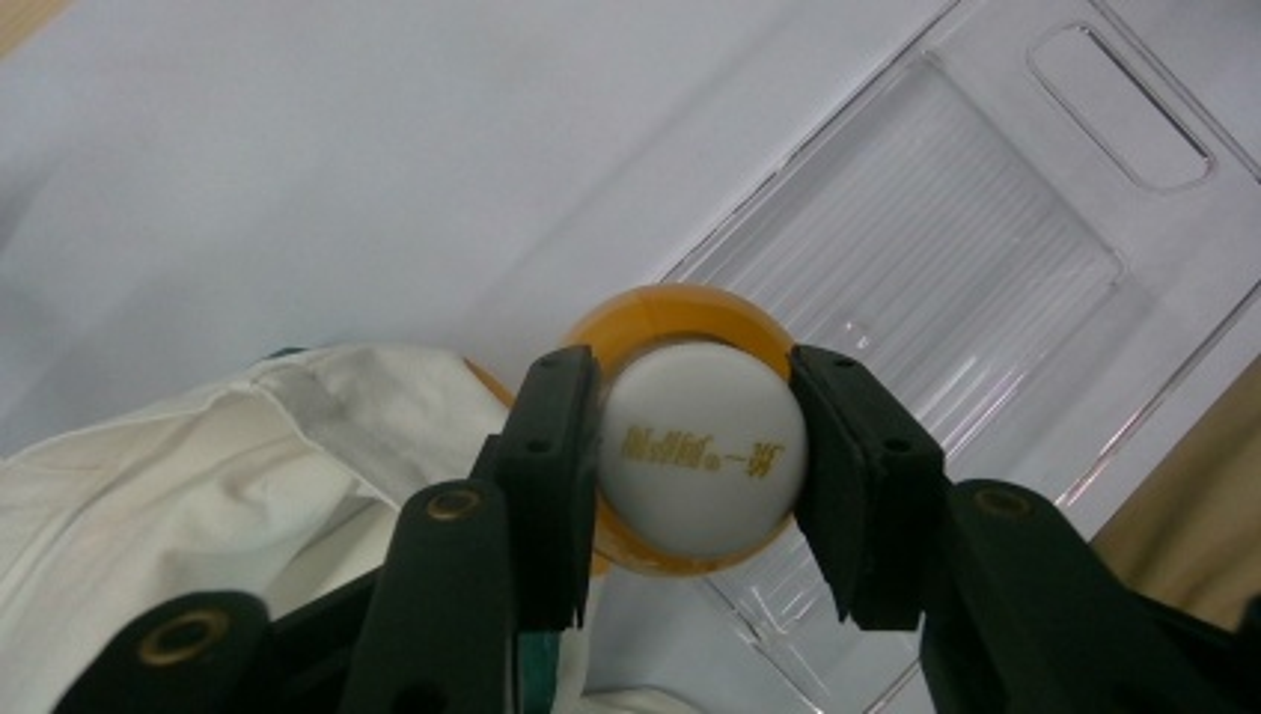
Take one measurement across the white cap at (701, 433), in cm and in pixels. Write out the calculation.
Real span ≈ 3.1 cm
Opposite edges: (701, 343), (701, 557)
Span in the image = 557 - 343 = 214 px
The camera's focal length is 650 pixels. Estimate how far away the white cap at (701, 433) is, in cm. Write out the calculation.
Depth = focal length × real span / span in the image = 650 × 3.1 / 214 = 9.4 cm
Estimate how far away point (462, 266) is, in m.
0.287
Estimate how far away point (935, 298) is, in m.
0.304
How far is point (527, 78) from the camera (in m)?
0.292
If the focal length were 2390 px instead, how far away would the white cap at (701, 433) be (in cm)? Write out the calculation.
Depth = focal length × real span / span in the image = 2390 × 3.1 / 214 = 34.6 cm
